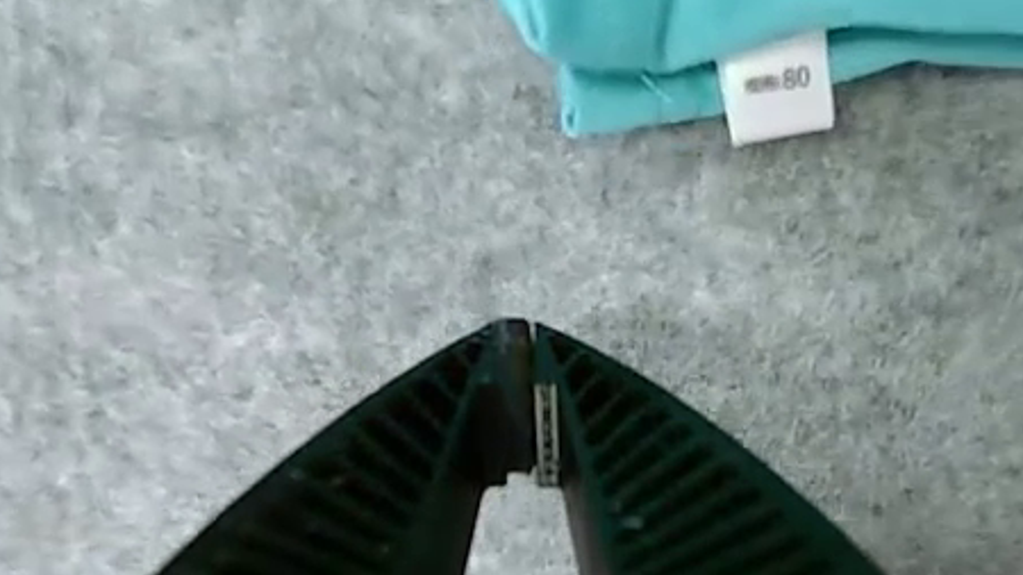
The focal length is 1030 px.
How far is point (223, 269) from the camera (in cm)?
16.5
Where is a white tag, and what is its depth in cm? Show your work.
Location: (778, 92)
Opposite edges: (723, 99), (831, 79)
Size in the image = √((831 - 723)² + (99 - 79)²) = 110 px
Physical size ≈ 1.5 cm
Depth = focal length · physical size / size in the image = 1030 · 1.5 / 110 = 14.0 cm
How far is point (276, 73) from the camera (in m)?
0.152
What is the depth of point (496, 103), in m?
0.154
